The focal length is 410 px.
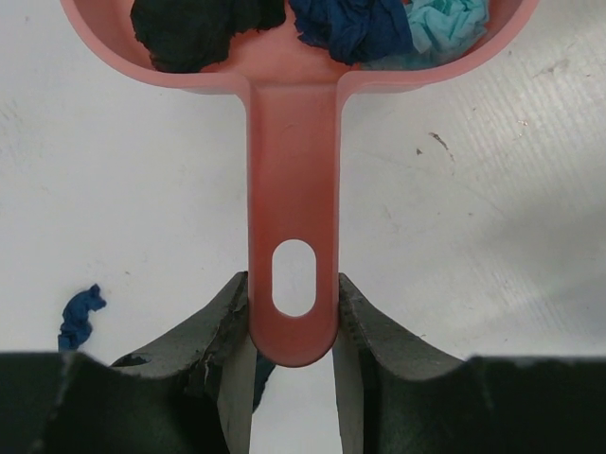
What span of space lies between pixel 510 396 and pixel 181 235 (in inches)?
15.08

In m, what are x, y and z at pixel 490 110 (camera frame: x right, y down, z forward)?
(0.131, -0.082, 0.289)

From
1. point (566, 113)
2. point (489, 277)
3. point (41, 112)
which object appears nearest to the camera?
point (566, 113)

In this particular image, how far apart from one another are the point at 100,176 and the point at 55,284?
15.1 cm

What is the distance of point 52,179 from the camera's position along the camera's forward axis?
0.424m

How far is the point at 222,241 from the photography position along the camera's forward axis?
14.95 inches

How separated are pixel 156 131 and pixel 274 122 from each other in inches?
11.65

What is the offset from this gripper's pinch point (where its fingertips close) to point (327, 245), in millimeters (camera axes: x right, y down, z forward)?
(9, -15, -33)

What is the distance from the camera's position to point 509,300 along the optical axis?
0.313 meters

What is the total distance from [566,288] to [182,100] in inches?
13.46

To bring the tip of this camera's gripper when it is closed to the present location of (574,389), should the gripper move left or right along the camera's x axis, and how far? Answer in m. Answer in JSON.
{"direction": "right", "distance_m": 0.024}

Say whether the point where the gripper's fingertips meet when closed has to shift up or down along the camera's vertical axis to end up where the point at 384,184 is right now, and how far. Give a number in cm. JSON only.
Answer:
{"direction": "up", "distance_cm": 5.3}

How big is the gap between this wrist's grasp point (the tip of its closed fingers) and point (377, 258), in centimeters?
20.0

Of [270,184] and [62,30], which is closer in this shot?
[270,184]

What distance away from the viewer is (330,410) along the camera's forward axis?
0.385 m

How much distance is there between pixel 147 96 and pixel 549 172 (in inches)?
13.07

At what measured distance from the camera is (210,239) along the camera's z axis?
38.3 centimetres

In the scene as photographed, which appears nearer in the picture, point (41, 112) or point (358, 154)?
point (358, 154)

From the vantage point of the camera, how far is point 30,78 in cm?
40.3

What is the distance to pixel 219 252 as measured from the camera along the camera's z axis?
383 mm

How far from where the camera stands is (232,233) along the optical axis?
374 mm

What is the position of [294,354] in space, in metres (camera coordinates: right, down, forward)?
(-0.003, 0.037, 0.119)

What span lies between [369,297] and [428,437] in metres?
0.311

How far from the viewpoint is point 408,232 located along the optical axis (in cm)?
32.6

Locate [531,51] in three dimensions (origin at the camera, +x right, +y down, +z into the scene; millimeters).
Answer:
(152, -117, 274)

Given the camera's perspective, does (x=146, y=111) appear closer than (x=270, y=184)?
No

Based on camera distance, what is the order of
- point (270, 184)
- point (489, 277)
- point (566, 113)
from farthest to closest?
point (489, 277)
point (566, 113)
point (270, 184)
